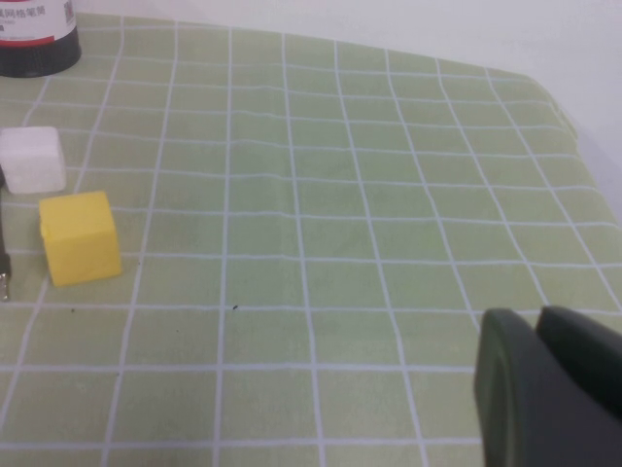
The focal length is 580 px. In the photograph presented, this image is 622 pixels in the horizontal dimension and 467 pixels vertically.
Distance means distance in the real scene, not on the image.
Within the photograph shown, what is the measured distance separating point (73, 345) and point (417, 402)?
0.18 m

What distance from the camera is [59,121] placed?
441 mm

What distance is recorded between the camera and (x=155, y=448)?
26.5 cm

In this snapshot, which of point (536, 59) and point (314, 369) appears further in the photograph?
point (536, 59)

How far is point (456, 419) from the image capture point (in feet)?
0.97

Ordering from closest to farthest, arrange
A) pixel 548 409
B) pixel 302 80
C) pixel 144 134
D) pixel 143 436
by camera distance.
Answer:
pixel 548 409, pixel 143 436, pixel 144 134, pixel 302 80

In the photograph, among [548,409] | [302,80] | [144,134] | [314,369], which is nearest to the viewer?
[548,409]

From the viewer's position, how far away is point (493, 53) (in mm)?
594

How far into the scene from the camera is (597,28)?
0.58 m

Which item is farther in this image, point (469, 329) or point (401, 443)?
point (469, 329)

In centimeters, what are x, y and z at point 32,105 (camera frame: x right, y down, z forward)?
(-20.7, -10.3, 45.2)

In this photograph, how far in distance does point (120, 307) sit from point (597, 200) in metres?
0.36

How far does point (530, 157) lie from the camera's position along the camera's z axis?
1.618 ft

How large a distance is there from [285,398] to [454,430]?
0.09 metres

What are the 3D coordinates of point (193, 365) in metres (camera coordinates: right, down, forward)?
(-0.055, 0.064, 0.299)

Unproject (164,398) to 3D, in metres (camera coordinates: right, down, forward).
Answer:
(-0.066, 0.076, 0.283)

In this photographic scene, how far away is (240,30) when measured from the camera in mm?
588

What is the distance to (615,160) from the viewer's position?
0.68 meters

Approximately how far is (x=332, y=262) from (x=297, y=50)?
292 millimetres

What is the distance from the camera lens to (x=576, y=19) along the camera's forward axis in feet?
1.87

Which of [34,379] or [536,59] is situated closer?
[34,379]

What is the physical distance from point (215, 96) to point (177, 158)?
95 millimetres

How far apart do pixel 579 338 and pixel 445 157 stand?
15.40 inches
